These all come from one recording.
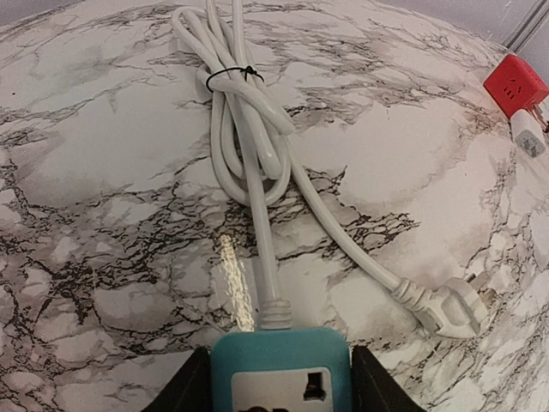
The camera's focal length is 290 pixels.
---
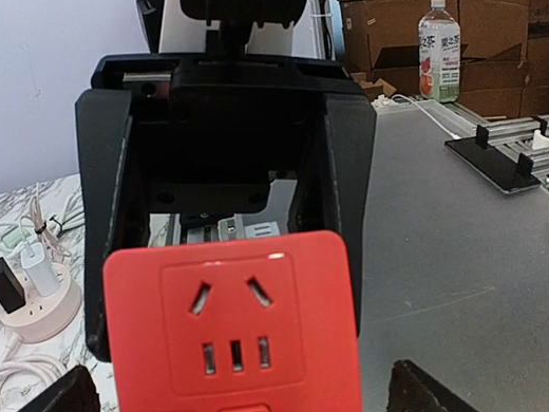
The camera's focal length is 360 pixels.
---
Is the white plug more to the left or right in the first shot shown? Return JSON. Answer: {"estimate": "right"}
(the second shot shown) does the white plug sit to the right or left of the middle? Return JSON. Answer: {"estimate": "left"}
